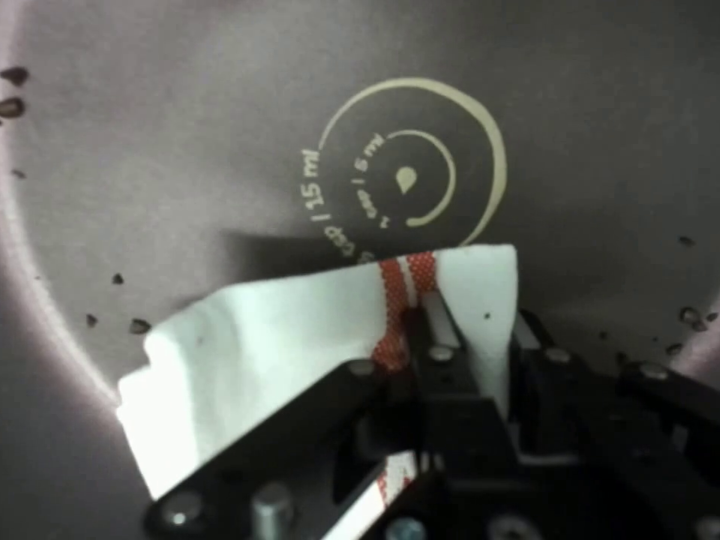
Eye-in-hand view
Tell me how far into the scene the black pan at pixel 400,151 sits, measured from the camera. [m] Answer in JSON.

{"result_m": 0.168}

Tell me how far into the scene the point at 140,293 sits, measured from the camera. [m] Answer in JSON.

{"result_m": 0.177}

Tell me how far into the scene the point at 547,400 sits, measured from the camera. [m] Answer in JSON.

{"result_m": 0.115}

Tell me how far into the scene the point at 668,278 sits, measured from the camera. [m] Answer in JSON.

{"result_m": 0.183}

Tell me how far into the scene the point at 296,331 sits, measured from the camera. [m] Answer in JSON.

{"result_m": 0.168}

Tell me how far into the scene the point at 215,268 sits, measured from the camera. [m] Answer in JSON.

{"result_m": 0.175}

